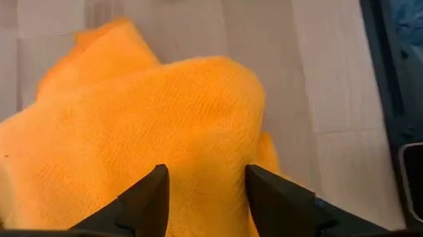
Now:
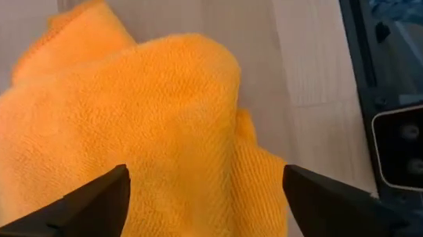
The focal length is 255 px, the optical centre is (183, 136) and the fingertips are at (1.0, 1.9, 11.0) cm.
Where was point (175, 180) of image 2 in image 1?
[195, 205]
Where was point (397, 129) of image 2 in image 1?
out of view
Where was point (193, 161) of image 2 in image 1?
[215, 186]
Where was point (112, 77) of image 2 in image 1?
[136, 96]
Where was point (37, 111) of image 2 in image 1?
[60, 127]
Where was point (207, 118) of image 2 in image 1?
[230, 143]
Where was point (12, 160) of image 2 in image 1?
[32, 175]
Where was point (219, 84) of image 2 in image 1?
[244, 108]
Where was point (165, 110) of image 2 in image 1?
[188, 132]
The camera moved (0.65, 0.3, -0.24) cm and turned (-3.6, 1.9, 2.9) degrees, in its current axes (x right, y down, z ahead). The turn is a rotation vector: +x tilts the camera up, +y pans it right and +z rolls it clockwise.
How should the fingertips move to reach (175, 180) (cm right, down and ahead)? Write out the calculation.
In image 1: (195, 205)
Lens distortion: small
Corrected for the turn = (195, 205) rotated by (3.6, -1.9, -2.9) degrees = (189, 188)
Parallax in x = 189 − 175 = 14 px
Pixels from centre = 189 − 183 = 6 px
Depth = (focal length × move right − pixels from centre × move ahead) ÷ parallax = (255 × 0.65 − 6 × (-0.24)) ÷ 14 = (165.75 − (-1.44)) ÷ 14 = 167.19 ÷ 14 = 11.9 cm
Right of the camera = (x − centre x) × depth ÷ focal length = (175 − 183) × 11.9 ÷ 255 = -0.4 cm
Down from the camera = (y − centre y) × depth ÷ focal length = (180 − 136) × 11.9 ÷ 255 = 2.1 cm
Offset = (right, down, depth) − fingertips = (-0.4, 2.1, 11.9) − (1.0, 1.9, 11.0) = (-1.4, 0.2, 0.9) cm
Between the fingers? maybe
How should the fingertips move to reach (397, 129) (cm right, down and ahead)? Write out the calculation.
In image 1: out of view, so can't triangulate
Depth ≈ 13.5 cm
Right of the camera ≈ 11.5 cm
Down from the camera ≈ -0.4 cm
Offset = (right, down, depth) − fingertips = (11.5, -0.4, 13.5) − (1.0, 1.9, 11.0) = (10.5, -2.3, 2.5) cm
Between the fingers? no
